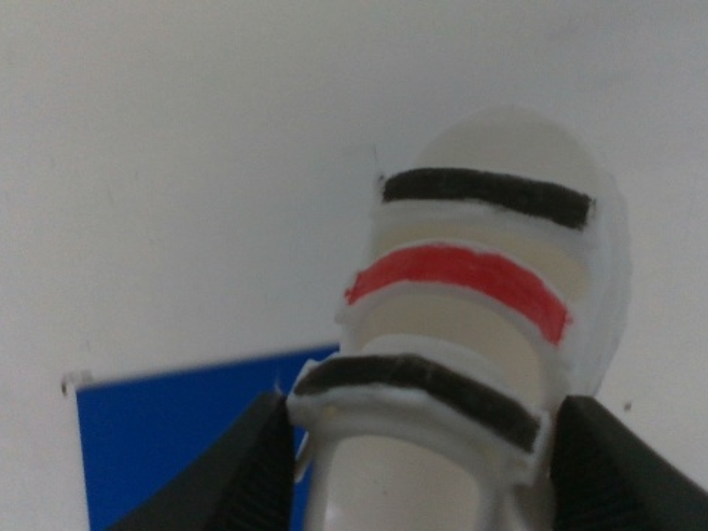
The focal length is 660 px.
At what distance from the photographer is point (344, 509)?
9.7cm

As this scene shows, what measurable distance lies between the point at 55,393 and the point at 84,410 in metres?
0.01

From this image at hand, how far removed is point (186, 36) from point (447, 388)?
250 mm

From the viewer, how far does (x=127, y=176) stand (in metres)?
0.28

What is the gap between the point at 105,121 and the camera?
0.29 meters

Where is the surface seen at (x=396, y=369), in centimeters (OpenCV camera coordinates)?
(0.6, 1.5, 9.4)

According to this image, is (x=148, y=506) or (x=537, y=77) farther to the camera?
(x=537, y=77)

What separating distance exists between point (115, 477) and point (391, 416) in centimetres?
20.3

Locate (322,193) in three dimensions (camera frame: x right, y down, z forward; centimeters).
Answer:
(-1.3, -3.0, 28.0)

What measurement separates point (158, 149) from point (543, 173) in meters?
0.16

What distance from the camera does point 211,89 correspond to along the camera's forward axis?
11.44 inches

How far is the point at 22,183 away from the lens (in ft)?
0.94

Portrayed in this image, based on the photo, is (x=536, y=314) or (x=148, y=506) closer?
(x=148, y=506)

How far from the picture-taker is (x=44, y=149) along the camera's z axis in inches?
11.34

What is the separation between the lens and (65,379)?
269 mm

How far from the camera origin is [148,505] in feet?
0.27

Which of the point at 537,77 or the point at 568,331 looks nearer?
the point at 568,331
